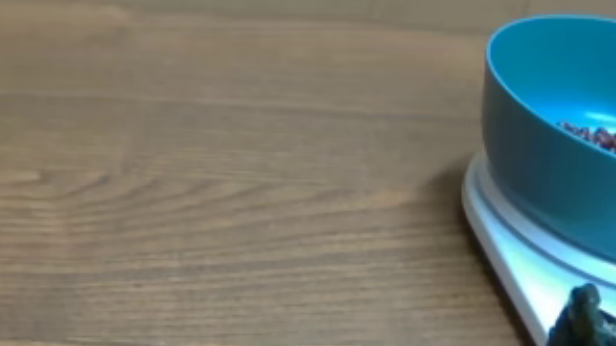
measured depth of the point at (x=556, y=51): 16.3 inches.
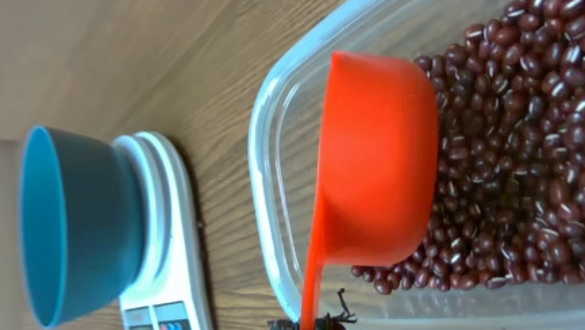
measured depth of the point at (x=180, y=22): 16.2 inches.
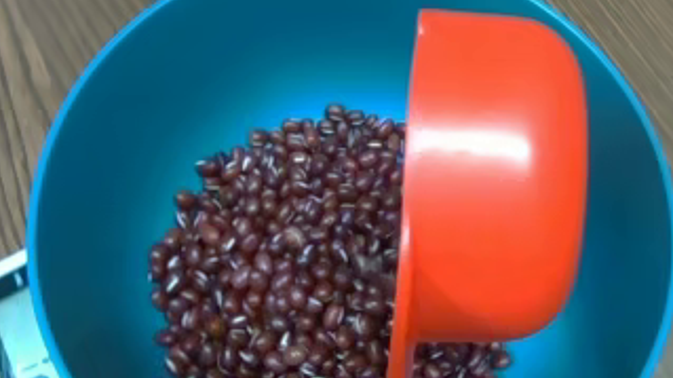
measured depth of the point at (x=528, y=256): 4.0 inches.
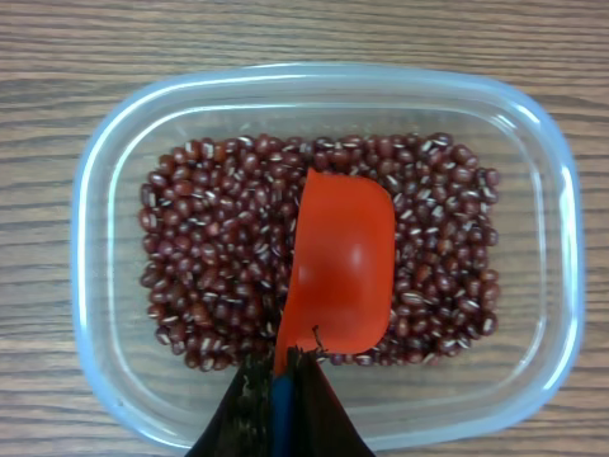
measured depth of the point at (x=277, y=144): 6.2 inches.
